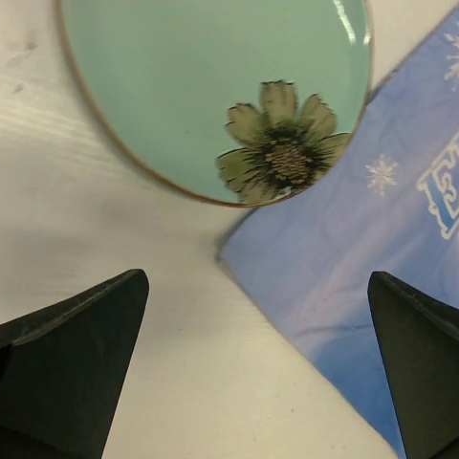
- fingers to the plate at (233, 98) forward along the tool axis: 13.7 centimetres.
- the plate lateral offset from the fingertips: Left: 1.9 centimetres.
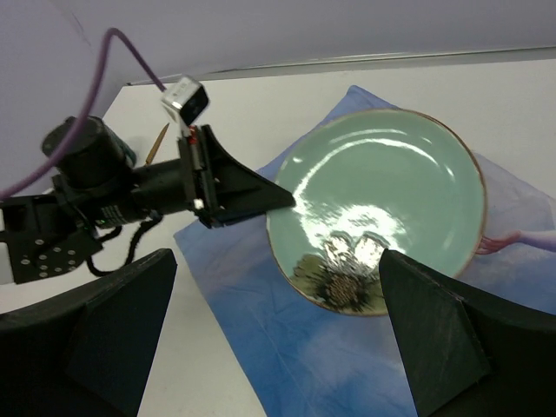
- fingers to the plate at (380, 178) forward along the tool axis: 15.2 centimetres.
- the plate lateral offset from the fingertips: Right: 9.9 centimetres.
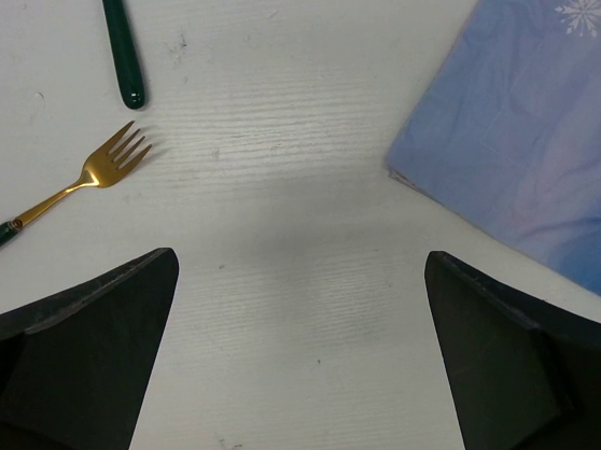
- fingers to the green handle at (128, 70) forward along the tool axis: 14.6 centimetres.
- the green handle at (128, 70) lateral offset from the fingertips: Left: 11.0 centimetres.
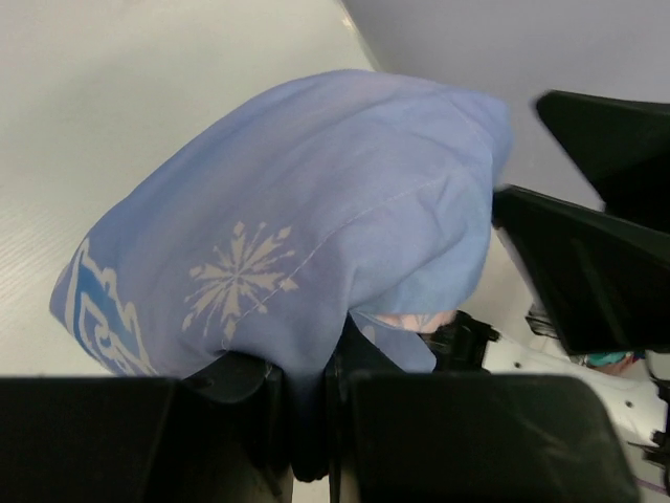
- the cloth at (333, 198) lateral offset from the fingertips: Right: 0.6 centimetres.
